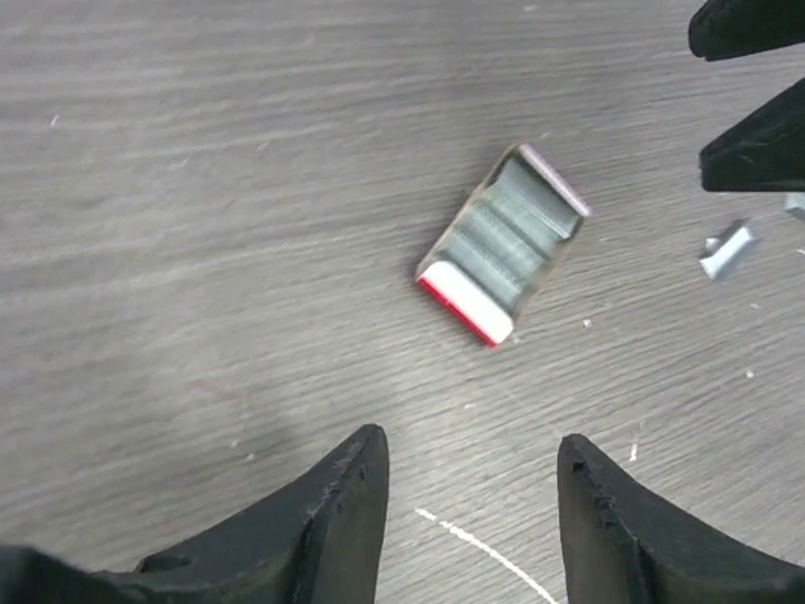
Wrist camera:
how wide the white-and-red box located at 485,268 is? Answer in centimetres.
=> About 4.2 centimetres across.
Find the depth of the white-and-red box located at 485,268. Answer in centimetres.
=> The camera is 24.3 centimetres from the white-and-red box located at 485,268.
